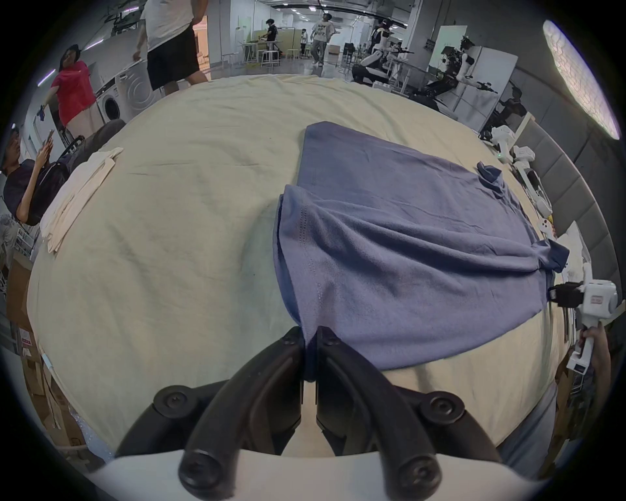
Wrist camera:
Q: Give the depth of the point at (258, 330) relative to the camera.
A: Around 13.1 cm
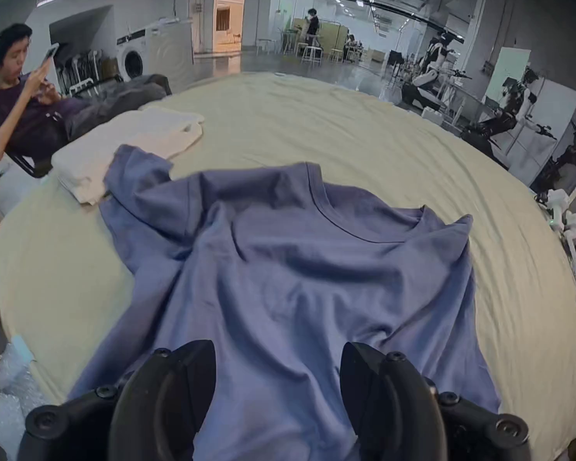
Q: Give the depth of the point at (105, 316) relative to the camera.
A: Around 14.5 cm
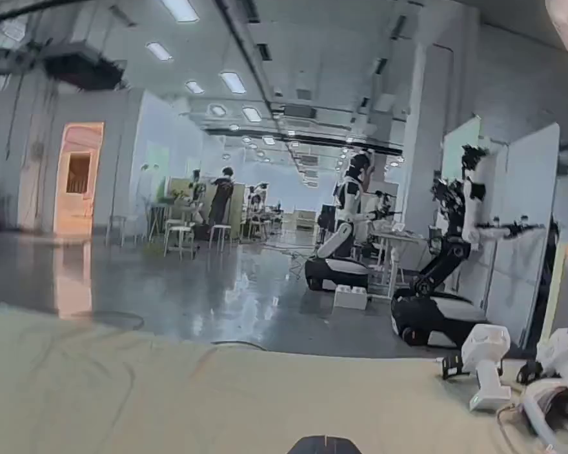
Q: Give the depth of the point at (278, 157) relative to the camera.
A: Around 721.3 cm
